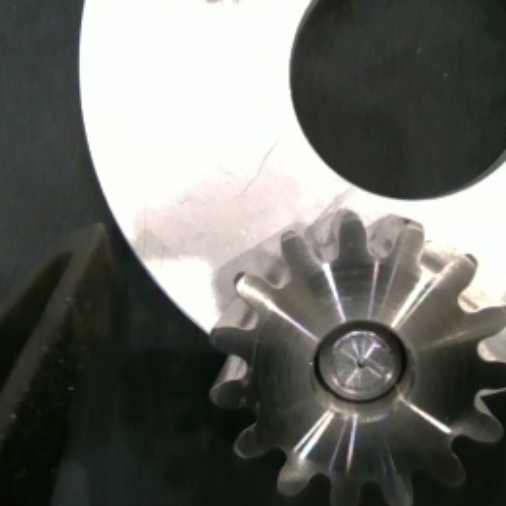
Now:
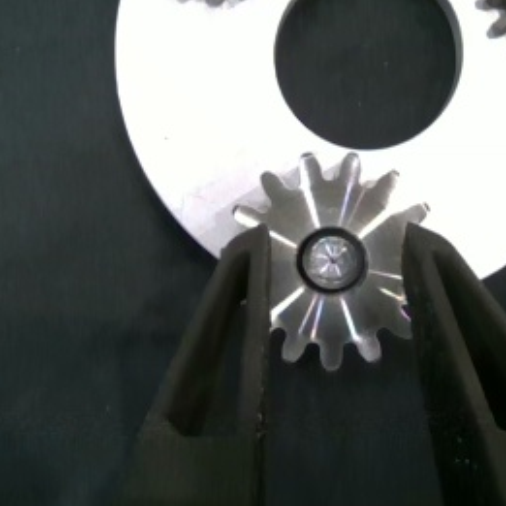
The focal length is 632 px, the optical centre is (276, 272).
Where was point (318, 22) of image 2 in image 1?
[354, 20]
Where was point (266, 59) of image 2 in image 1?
[280, 71]
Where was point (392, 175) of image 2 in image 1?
[452, 257]
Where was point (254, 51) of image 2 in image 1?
[265, 61]
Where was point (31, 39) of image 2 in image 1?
out of view
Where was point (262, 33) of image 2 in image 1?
[276, 37]
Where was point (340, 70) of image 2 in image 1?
[376, 92]
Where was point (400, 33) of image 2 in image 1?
[458, 45]
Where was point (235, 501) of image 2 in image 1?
on the gripper
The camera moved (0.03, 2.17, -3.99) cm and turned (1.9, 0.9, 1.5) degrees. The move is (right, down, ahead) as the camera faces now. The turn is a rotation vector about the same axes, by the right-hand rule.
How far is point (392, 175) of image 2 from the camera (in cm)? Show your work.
Same point in image 1: (452, 257)
Lens distortion: small
Corrected for the turn = (452, 257) rotated by (-1.9, -0.9, -1.5) degrees = (441, 274)
Parallax in y = 274 − 175 = 99 px
Pixels from centre = 274 − 272 = 2 px
Depth = (focal length × move down − pixels from centre × move ahead) / parallax = (632 × 2.17 − 2 × (-3.99)) / 99 = (1371.44 − (-7.98)) / 99 = 1379.42 / 99 = 13.9 cm
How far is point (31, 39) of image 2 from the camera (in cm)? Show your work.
Same point in image 1: out of view, so can't triangulate
Estimated depth ≈ 17.5 cm
